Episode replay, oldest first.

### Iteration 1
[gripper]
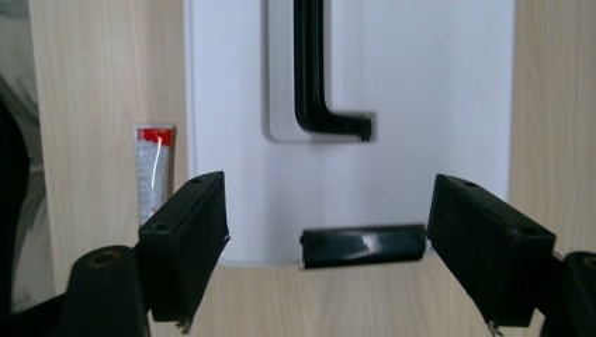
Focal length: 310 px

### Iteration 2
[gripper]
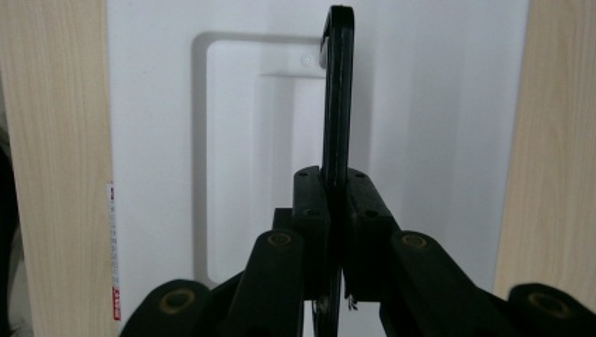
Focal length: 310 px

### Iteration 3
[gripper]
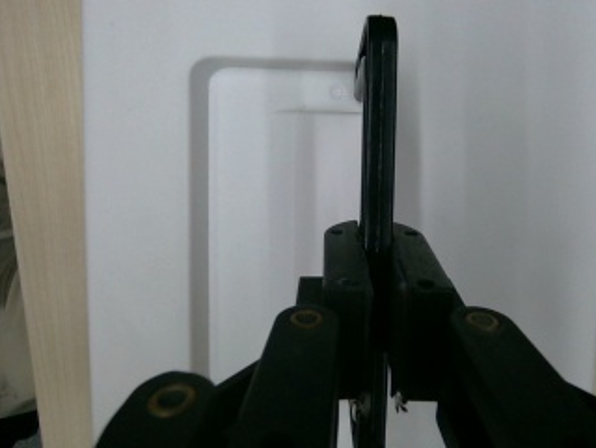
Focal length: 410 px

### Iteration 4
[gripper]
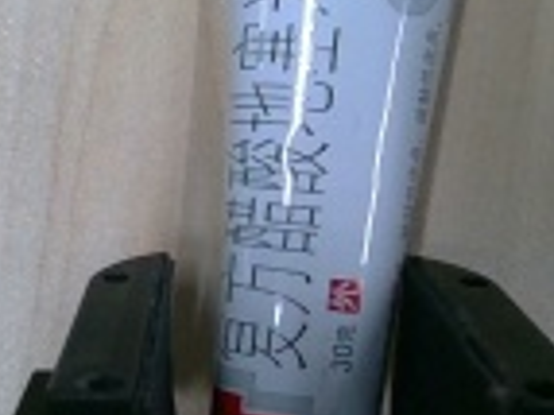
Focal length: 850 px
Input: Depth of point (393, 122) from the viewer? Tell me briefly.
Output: I'd estimate 3.9 inches.
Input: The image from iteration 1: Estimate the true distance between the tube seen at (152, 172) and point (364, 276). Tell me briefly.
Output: I'd say 9.2 inches.
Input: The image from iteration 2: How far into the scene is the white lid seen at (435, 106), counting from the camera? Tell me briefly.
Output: Its depth is about 6.4 inches.
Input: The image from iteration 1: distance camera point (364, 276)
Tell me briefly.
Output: Approximately 12.6 inches.
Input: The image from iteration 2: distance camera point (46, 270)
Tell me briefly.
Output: 10.6 inches.
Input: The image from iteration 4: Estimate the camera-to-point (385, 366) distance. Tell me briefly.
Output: Its depth is about 3.5 inches.
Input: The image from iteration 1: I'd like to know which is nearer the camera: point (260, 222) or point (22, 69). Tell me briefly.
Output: I'd say point (260, 222).
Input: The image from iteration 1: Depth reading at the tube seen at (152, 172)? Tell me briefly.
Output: It's 10.8 inches away.
